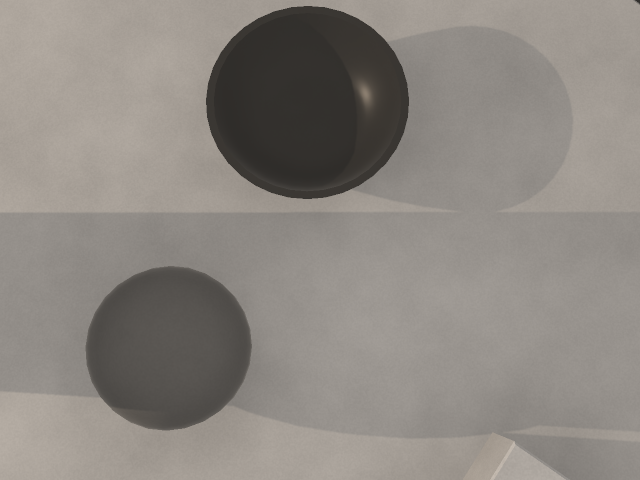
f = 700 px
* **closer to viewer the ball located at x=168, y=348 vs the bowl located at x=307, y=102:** the ball
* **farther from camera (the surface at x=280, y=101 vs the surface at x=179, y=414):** the surface at x=280, y=101
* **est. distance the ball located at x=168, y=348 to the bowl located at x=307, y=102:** 12.1 centimetres
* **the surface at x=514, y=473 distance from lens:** 23.5 centimetres
